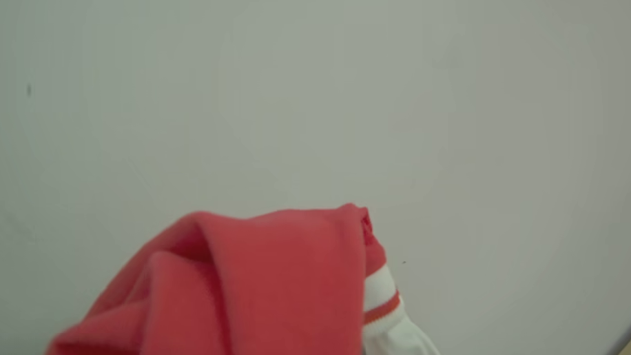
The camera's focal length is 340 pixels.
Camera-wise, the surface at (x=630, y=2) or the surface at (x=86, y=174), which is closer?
surface at (x=86, y=174)
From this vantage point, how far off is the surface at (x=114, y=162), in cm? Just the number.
35.5
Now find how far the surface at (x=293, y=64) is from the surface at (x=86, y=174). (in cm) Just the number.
25.5
